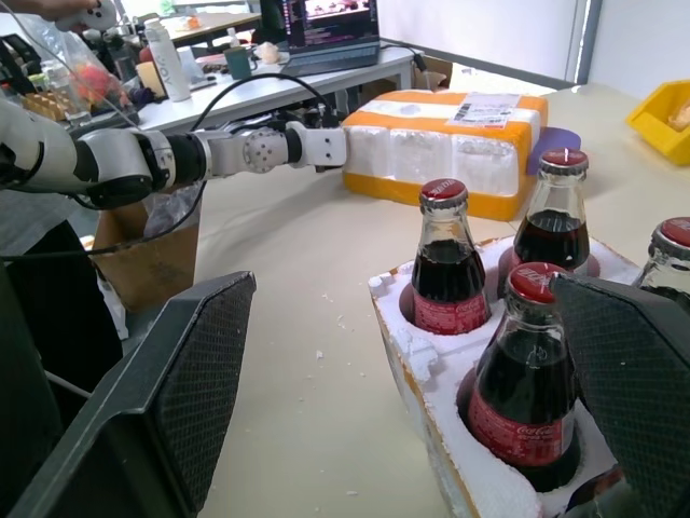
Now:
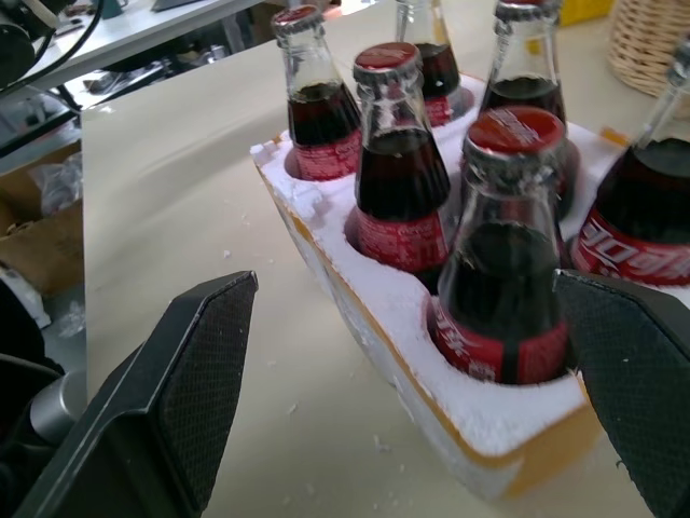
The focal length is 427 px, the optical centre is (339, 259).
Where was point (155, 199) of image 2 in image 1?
[259, 277]
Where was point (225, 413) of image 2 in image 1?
on the gripper
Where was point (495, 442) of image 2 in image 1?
out of view
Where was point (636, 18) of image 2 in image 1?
out of view
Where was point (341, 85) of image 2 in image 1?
[471, 249]
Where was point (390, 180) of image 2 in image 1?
[520, 384]
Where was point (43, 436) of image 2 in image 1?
hidden
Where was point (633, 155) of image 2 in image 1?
out of view
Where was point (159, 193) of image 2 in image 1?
[263, 272]
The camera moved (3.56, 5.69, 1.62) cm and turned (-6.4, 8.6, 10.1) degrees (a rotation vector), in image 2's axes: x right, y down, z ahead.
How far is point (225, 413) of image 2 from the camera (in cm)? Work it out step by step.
In image 1: it moves with the camera, so can't triangulate
Depth ≈ 7.9 cm
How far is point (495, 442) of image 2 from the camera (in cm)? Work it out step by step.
In image 1: out of view, so can't triangulate
Depth ≈ 14.1 cm
